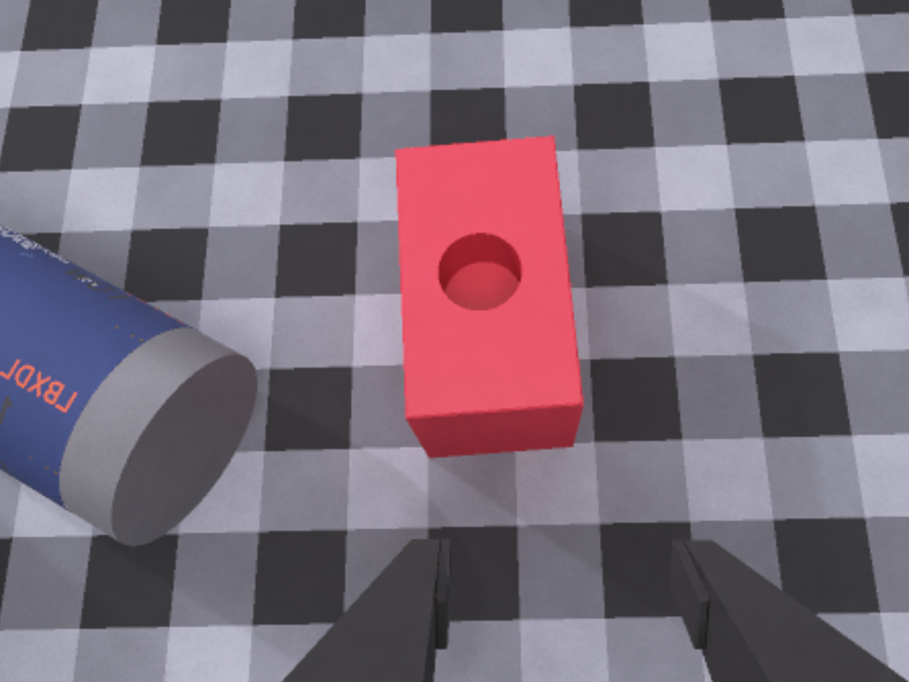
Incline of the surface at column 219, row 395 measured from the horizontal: 90 deg
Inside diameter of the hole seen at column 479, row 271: 2 cm
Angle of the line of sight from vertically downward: 19 deg
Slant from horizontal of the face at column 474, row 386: 0 deg
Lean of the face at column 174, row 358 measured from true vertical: 52 deg
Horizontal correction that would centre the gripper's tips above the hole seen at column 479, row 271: 7 cm
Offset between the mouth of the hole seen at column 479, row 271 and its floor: 2 cm
